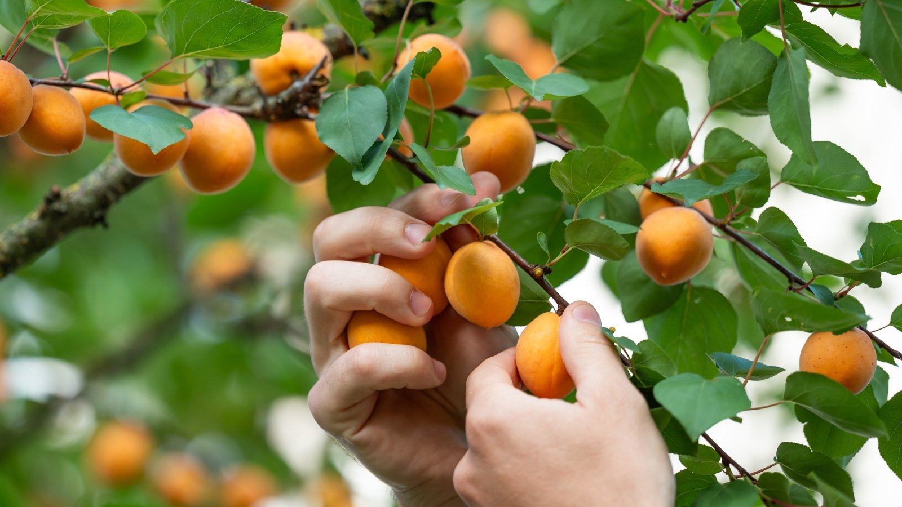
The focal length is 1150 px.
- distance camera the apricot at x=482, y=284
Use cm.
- 63.9 cm
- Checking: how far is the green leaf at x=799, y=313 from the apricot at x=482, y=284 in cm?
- 16.9 cm
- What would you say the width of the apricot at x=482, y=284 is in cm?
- 4.1 cm
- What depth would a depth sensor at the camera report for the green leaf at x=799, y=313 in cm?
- 58.1 cm
